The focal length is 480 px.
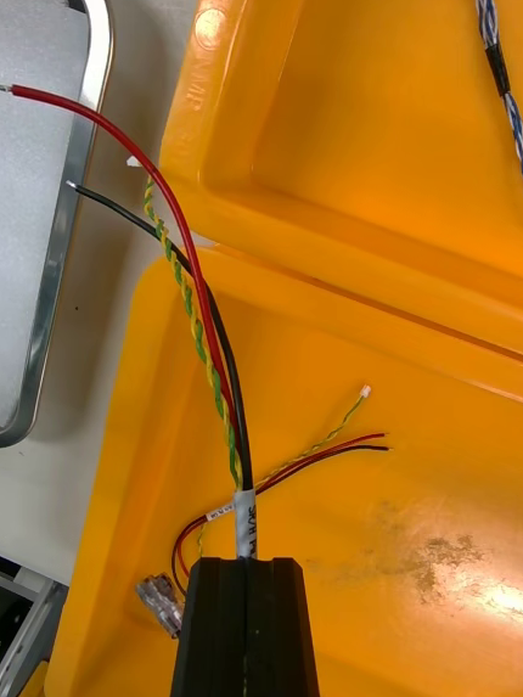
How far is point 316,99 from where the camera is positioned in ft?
0.689

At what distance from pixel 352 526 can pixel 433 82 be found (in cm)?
23.1

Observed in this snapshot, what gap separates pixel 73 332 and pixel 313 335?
13.9 cm

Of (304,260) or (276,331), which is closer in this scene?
(304,260)

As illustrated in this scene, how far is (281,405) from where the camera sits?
0.865 ft

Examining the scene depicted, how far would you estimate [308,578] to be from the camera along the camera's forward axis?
0.301 m

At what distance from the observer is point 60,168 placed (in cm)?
23.7

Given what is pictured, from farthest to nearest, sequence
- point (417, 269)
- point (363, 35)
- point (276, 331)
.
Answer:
point (276, 331) → point (363, 35) → point (417, 269)

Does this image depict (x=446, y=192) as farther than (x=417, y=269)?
Yes

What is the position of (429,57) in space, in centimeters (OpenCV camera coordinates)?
(7.0, -12.1, 19.7)

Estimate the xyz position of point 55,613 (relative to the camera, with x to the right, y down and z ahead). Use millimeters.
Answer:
(-270, 348, 623)

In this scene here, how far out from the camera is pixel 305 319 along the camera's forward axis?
179 mm

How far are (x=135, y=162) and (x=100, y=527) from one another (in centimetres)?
18.0

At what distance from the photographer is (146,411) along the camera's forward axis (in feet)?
0.675

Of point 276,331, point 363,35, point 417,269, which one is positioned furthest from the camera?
point 276,331

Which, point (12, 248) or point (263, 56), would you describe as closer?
point (263, 56)

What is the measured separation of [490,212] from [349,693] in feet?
1.047

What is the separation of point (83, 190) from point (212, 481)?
176 mm

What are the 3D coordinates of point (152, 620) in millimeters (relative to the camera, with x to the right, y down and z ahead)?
(-77, 193, 338)

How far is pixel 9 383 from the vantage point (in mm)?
285

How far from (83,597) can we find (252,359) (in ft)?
0.506

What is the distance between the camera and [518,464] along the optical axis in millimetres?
251

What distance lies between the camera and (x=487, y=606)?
0.284 meters
